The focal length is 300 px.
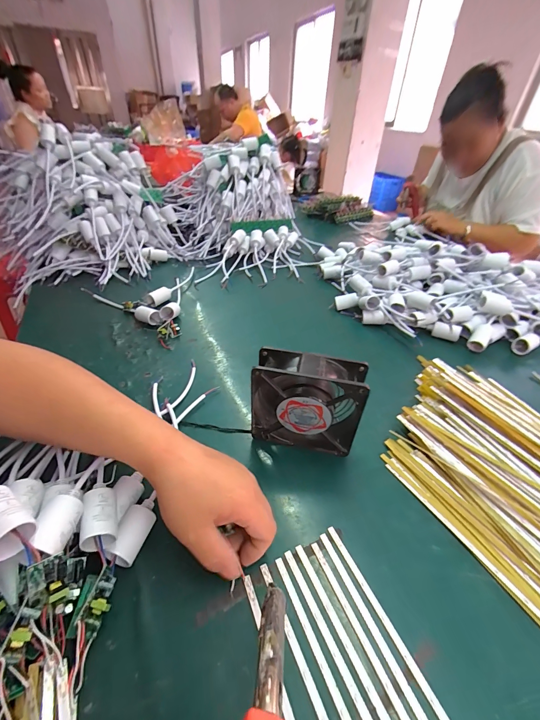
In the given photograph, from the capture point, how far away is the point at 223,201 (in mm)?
826

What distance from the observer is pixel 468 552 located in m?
0.290

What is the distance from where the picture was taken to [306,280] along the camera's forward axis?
0.745 m

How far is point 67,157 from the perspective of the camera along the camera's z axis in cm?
74.0

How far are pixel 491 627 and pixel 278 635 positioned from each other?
195mm

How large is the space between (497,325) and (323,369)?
45.2cm

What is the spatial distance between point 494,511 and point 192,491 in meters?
0.300

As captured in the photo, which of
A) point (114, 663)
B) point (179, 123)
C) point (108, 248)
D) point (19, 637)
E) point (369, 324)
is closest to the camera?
point (19, 637)

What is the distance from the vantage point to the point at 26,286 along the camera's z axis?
2.293 feet

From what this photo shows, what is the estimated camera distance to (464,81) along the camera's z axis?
2.787 ft

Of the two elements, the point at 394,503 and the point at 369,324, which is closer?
the point at 394,503

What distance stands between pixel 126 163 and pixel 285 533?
3.195 ft

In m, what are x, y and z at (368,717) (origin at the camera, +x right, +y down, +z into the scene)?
(0.068, 0.246, 0.209)

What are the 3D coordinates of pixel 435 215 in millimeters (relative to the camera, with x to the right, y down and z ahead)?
(543, -474, 997)

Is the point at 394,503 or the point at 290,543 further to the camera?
the point at 394,503

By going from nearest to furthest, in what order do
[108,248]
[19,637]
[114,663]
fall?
[19,637], [114,663], [108,248]

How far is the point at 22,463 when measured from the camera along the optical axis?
31.8 cm

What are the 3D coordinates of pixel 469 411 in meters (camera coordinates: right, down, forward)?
(0.254, 0.066, 0.387)

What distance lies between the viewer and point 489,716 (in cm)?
21.1

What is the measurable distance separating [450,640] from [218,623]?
0.603 ft

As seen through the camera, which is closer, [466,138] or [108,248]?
[108,248]

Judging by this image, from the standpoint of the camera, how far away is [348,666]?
0.755ft

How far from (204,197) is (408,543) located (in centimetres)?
92.7
